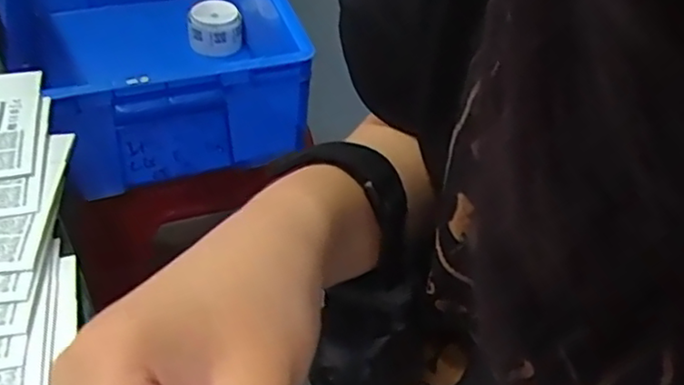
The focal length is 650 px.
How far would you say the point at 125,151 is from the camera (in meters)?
0.673

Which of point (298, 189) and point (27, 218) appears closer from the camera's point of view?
point (298, 189)

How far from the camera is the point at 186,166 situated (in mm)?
724

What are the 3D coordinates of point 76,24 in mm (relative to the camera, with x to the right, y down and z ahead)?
(-401, -255, 990)

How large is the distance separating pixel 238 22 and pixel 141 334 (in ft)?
2.567

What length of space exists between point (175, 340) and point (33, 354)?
0.126m

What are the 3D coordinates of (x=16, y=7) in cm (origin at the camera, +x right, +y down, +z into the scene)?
(-46.8, -26.6, 94.3)

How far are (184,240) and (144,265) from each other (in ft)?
0.189

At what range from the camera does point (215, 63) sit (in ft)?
2.985

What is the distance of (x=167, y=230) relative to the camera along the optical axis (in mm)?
809

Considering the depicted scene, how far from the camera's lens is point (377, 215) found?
25.0 cm

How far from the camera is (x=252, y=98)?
67.6 cm

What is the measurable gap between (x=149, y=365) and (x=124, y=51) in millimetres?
947

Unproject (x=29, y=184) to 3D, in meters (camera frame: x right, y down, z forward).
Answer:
(-0.153, -0.004, 0.321)

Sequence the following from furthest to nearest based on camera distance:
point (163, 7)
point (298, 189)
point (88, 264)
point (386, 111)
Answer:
point (163, 7) → point (88, 264) → point (386, 111) → point (298, 189)

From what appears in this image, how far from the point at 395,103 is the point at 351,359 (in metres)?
0.111

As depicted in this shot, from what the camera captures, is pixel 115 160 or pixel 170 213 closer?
pixel 115 160

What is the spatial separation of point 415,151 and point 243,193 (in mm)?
540

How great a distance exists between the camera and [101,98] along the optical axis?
2.030 ft

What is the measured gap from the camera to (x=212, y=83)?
645 millimetres

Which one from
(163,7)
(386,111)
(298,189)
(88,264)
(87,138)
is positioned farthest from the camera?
(163,7)

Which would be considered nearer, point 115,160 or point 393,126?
point 393,126

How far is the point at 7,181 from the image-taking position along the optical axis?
322 mm
